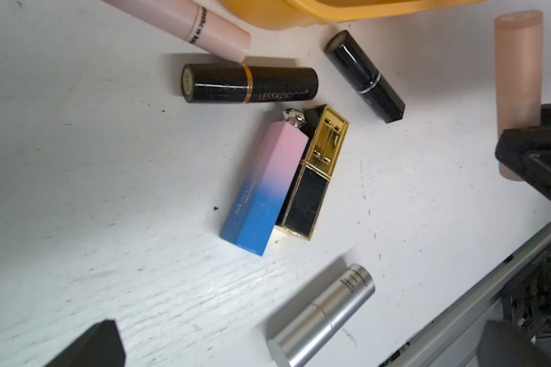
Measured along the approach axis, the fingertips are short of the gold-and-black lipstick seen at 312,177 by 116mm.
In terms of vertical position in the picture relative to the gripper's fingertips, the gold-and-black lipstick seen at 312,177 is further up.
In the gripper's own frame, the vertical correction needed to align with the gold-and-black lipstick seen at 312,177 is 27mm down.
